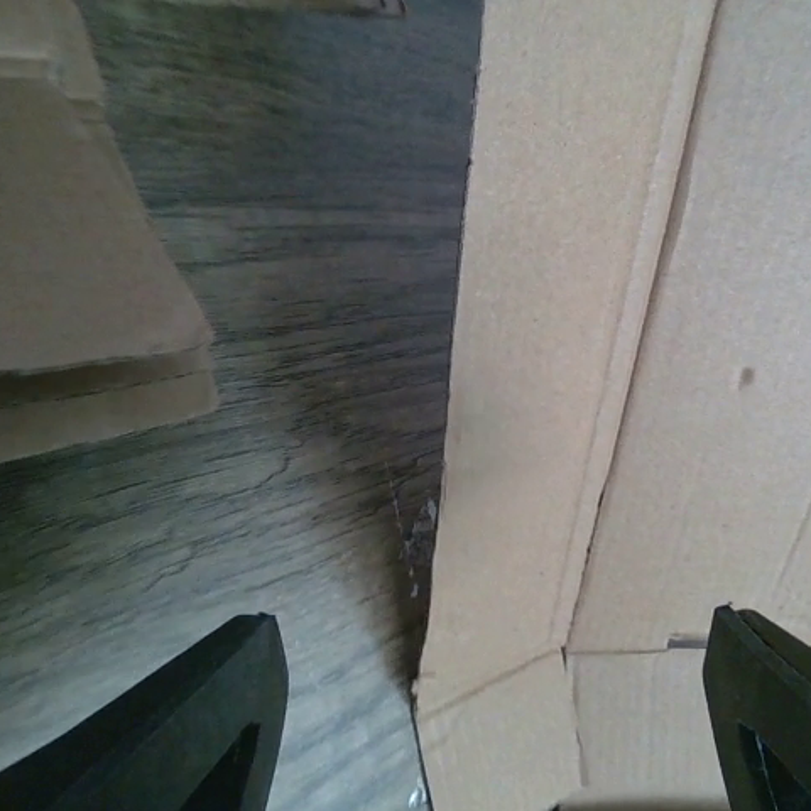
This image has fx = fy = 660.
Query: Tell me how to nudge the arm so it's aiming right at the cardboard box at <76, 333>. Measure in inches. Number only. Positive means left and up.
Result: 1.9, 1.9
Query: camera to the cardboard box at <76, 333> distance pls
Measure in inches. Number only.
Result: 3.0
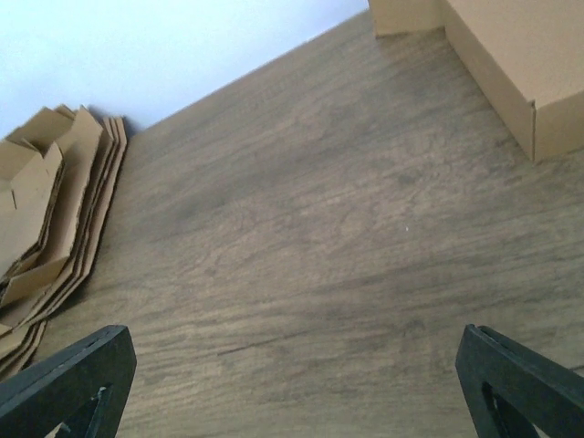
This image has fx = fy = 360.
Query: Tell me how to nudge the arm so it's aiming right at the cardboard box at <520, 47>. Measure in inches. Number only. Count left and up as positive.
Result: -5.7, 3.0
Query: camera to the cardboard box at <520, 47> distance pls
Measure in inches. Number only.
Result: 8.9
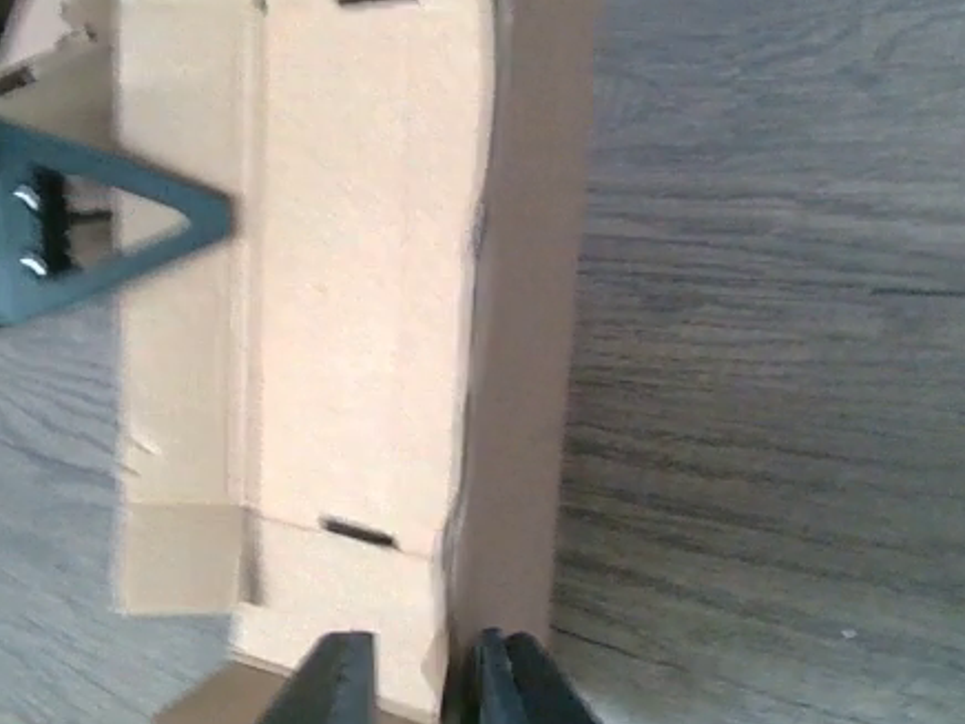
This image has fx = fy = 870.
Query: Tell me how to nudge the arm so it's aiming right at the cardboard box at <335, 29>. Measure in inches. Number only. Use signs: + is left and up.
Result: 1.1, 2.2
Query: camera to the cardboard box distance pls
Measure in inches. Number only.
Result: 10.4
